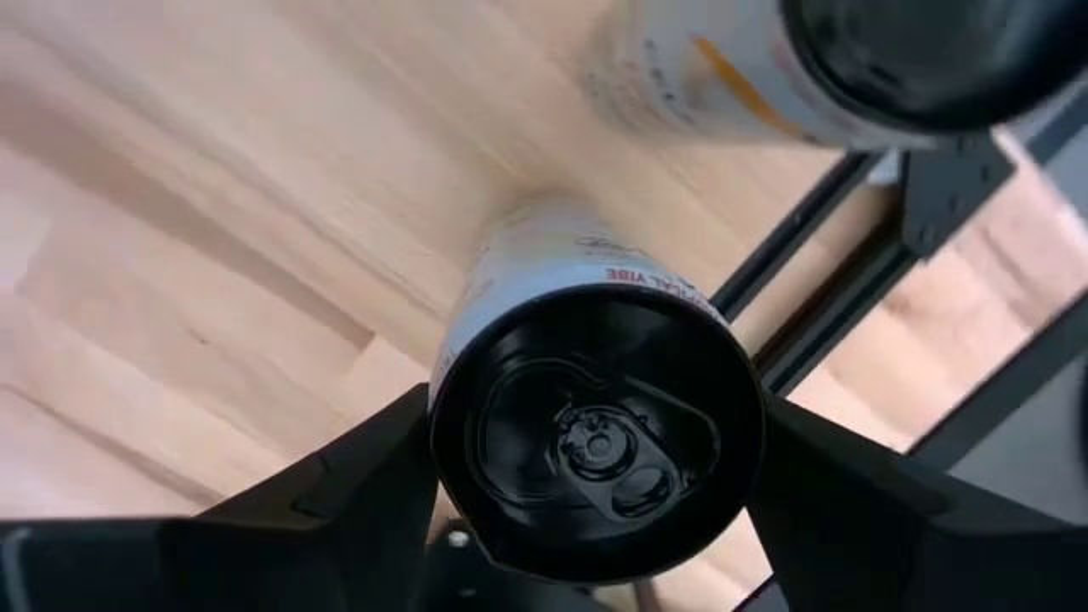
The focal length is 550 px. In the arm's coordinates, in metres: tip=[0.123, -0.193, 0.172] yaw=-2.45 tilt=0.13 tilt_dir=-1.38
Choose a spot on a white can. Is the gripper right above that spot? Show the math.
White can: at (594, 432)
Where the gripper would land: (593, 400)
Gap right in the picture ≈ -0.002 m
Gap up in the picture ≈ 0.002 m
Picture right, in the arm's axes = (cos(yaw), sin(yaw)) = (cos(-2.45), sin(-2.45)) = (-0.770, -0.638)
Picture up, in the arm's axes = (-sin(yaw), cos(yaw)) = (0.638, -0.770)
Move = gap right · picture right + gap up · picture up = -0.002 · (-0.770, -0.638) + 0.002 · (0.638, -0.770) = (0.003, 0.000) m
Target = tip + move = (0.123, -0.193) + (0.003, 0.000) = (0.126, -0.193) m
Length of the move = √(0.003² + 0.000²) = 0.003 m
Lined up (within 0.02 m)? 0.003 < 0.02, so yes
